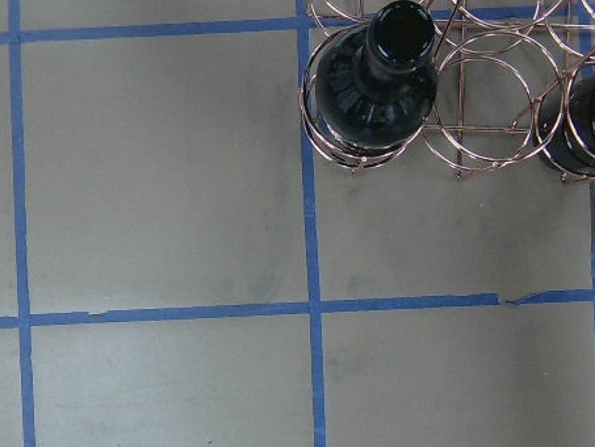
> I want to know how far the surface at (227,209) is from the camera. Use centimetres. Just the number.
51.1
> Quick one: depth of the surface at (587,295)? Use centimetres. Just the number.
49.7
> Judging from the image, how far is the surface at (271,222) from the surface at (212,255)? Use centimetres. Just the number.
5.7
